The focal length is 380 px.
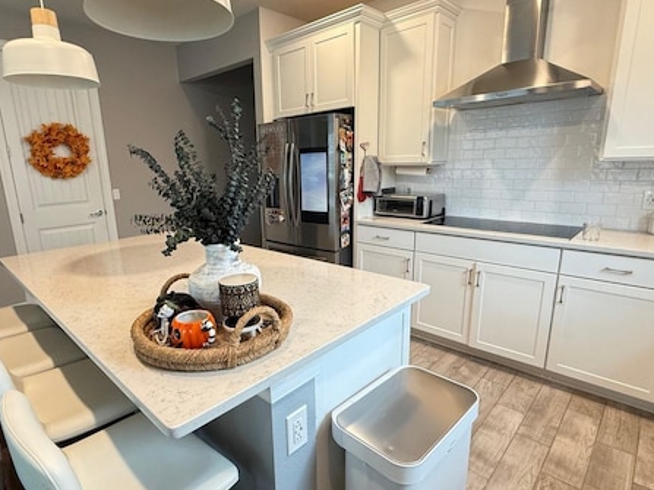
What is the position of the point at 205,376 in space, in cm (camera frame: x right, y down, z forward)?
(-28, 30, 86)

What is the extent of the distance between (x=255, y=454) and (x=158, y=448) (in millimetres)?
265

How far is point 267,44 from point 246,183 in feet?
9.17

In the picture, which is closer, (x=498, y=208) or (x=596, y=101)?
(x=596, y=101)

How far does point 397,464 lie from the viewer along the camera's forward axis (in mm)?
961

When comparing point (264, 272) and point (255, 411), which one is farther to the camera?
point (264, 272)

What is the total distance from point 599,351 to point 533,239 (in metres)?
0.71

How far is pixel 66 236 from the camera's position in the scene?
3.59 meters

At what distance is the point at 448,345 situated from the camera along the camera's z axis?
115 inches

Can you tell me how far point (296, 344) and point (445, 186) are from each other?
8.41 ft

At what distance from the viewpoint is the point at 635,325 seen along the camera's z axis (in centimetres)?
214

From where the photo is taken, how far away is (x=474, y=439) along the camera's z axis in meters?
1.99

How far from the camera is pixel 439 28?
2.81m

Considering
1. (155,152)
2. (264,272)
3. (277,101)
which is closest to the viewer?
(264,272)

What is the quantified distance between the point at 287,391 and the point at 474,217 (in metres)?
2.56

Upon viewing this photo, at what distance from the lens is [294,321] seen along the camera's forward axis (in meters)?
1.17

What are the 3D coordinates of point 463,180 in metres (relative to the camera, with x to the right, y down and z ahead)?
(1.06, -0.51, 3.14)

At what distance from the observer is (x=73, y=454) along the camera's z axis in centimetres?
97

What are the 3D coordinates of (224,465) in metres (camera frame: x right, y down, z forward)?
(-0.27, 0.58, 0.98)

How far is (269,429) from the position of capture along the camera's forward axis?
988 millimetres

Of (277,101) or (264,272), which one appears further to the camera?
(277,101)

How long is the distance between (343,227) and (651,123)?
1898 mm

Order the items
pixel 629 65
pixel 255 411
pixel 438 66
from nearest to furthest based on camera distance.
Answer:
pixel 255 411 < pixel 629 65 < pixel 438 66
